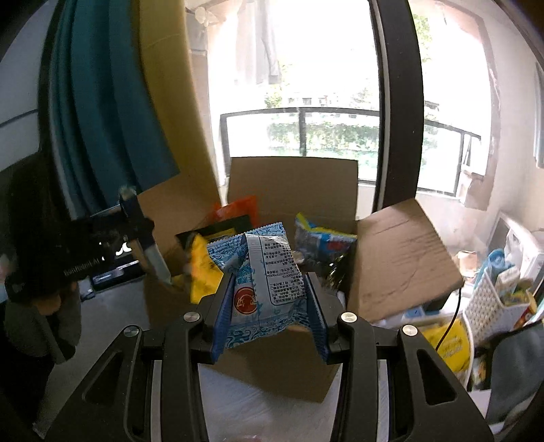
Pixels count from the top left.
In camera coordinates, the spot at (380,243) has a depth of 25.9 cm.
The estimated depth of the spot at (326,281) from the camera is 27.8 cm.
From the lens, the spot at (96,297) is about 34.7 cm away.
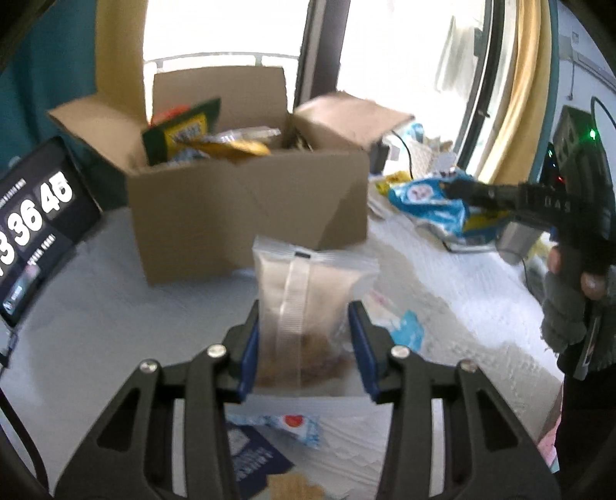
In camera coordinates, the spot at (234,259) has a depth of 22.5 cm.
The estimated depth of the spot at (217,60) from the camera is 123.5 cm.
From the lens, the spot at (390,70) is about 161.8 cm away.
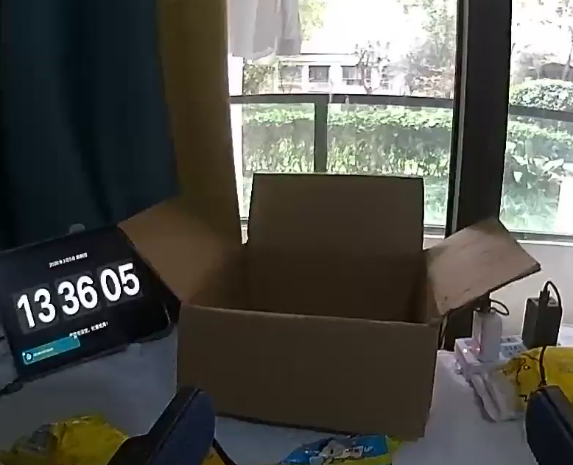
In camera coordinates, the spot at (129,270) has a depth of 65.2 cm.
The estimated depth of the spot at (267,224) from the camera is 69.2 cm.
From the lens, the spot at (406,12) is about 184.6 cm away.
